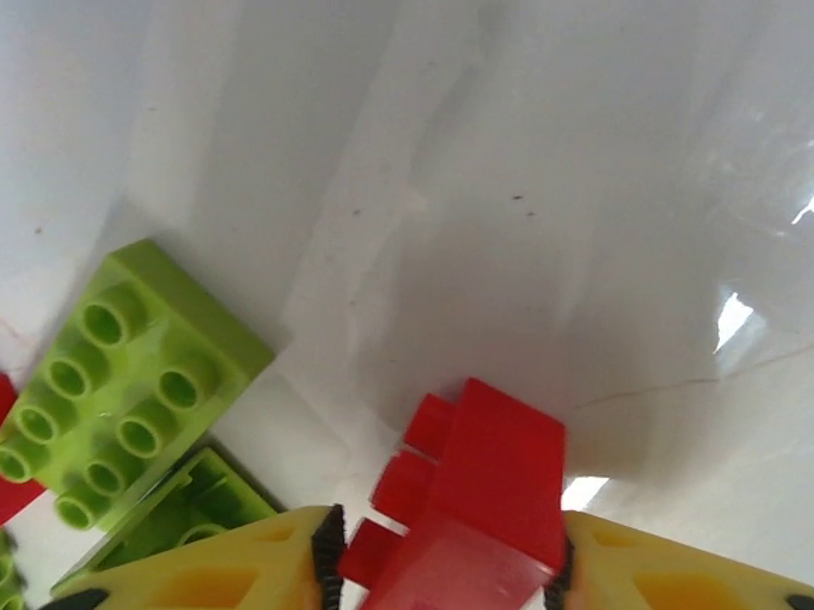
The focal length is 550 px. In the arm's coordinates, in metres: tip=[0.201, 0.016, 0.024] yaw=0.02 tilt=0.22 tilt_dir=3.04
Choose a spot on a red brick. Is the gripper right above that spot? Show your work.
Red brick: at (461, 527)
Going straight down, the gripper lands at: (445, 534)
Error right in the picture ≈ 0.004 m
Error up in the picture ≈ 0.017 m
Picture right, in the arm's axes = (cos(yaw), sin(yaw)) = (cos(0.02), sin(0.02)) = (1.000, 0.020)
Picture up, in the arm's axes = (-sin(yaw), cos(yaw)) = (-0.020, 1.000)
Move = error right × picture right + error up × picture up = 0.004 × (1.000, 0.020) + 0.017 × (-0.020, 1.000) = (0.004, 0.017) m
Goal = tip + move = (0.201, 0.016) + (0.004, 0.017) = (0.205, 0.033) m
Length of the move = √(0.004² + 0.017²) = 0.017 m
Lined up (within 0.02 m)? 0.017 < 0.02, so yes
